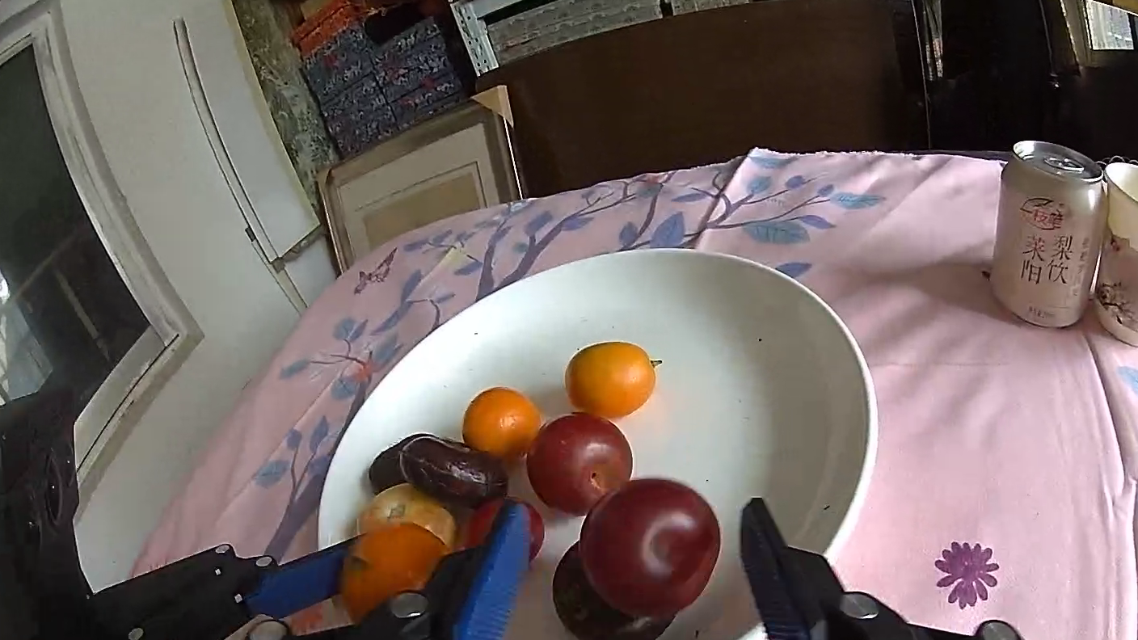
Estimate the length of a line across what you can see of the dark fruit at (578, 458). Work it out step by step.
Real span ≈ 4.0 cm
Edge pixels: (535, 491), (618, 430)
Span in the image = √((618 − 535)² + (491 − 430)²) = 103 px
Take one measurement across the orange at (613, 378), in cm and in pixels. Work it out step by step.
Real span ≈ 3.9 cm
Edge pixels: (568, 364), (651, 391)
Span in the image = √((651 − 568)² + (391 − 364)²) = 87 px
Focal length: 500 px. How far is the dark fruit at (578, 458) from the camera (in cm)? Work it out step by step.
Depth = focal length × real span ÷ span in the image = 500 × 4.0 ÷ 103 = 19.4 cm
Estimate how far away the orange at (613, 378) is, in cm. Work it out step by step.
Depth = focal length × real span ÷ span in the image = 500 × 3.9 ÷ 87 = 22.4 cm
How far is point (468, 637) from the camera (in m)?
0.072
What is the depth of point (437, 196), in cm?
107.3
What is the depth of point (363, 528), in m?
0.179
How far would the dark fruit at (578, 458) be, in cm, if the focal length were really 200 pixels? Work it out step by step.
Depth = focal length × real span ÷ span in the image = 200 × 4.0 ÷ 103 = 7.8 cm
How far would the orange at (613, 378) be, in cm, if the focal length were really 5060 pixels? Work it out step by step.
Depth = focal length × real span ÷ span in the image = 5060 × 3.9 ÷ 87 = 226.8 cm
